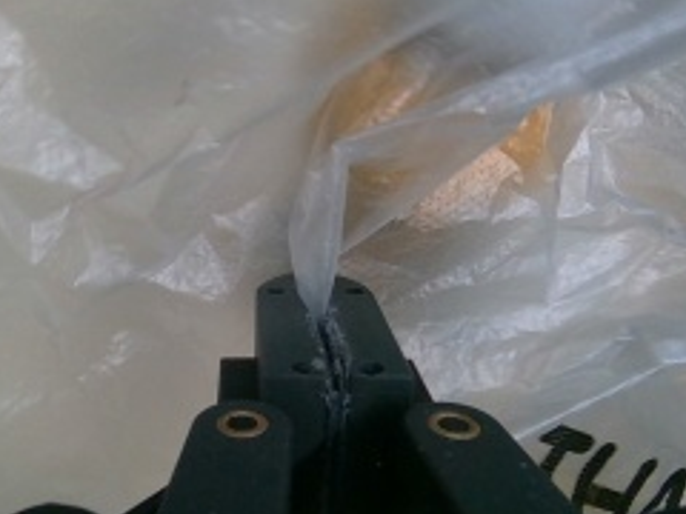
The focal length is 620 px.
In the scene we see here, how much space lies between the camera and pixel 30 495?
0.610 ft

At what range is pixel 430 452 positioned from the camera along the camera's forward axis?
0.230 ft

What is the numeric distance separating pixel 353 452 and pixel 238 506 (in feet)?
0.088

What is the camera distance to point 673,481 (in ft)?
0.794

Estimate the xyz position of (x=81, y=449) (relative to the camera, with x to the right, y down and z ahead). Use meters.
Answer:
(-0.085, 0.063, 0.190)

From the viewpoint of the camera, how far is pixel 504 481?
65 mm

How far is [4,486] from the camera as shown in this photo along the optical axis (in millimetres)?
184

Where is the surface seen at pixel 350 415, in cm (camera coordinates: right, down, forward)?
(0.1, 2.1, 8.1)

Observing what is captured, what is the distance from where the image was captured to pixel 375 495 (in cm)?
8.4

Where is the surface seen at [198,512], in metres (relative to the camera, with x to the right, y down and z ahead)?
(-0.014, 0.024, 0.056)

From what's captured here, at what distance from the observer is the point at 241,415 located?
0.073 meters

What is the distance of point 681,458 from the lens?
0.244 meters

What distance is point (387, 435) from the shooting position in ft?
0.270
